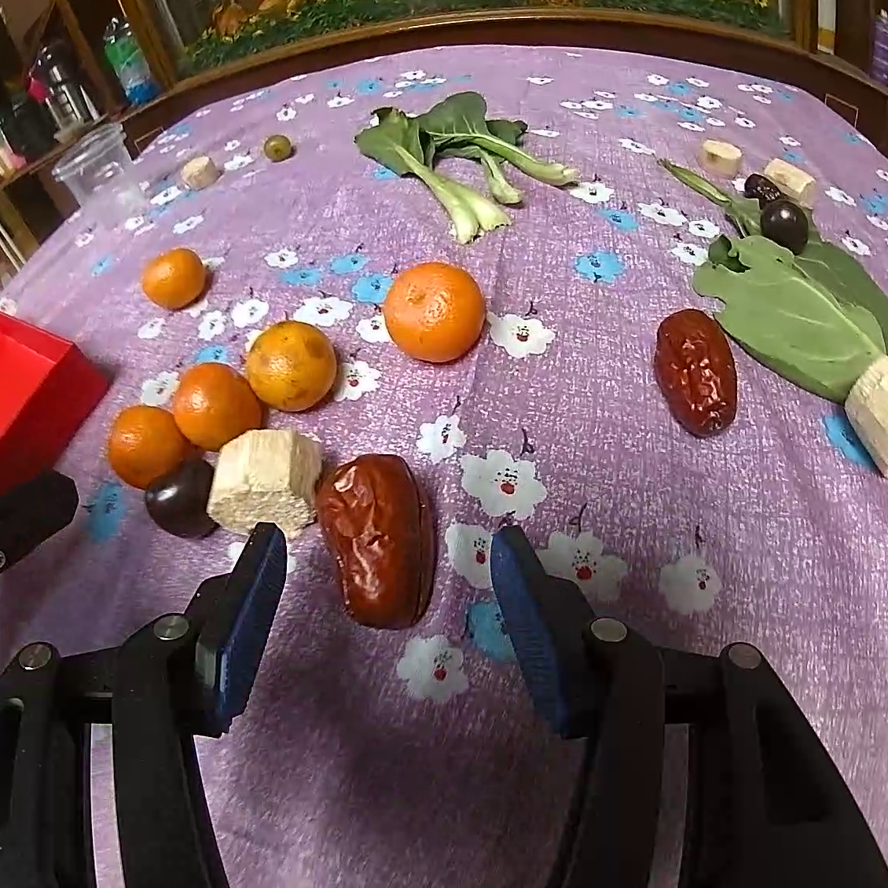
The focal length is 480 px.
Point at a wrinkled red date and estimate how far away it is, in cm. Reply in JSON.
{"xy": [382, 539], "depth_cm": 11.7}
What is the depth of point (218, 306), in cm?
23.7
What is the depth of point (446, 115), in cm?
28.6
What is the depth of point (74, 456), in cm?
19.7
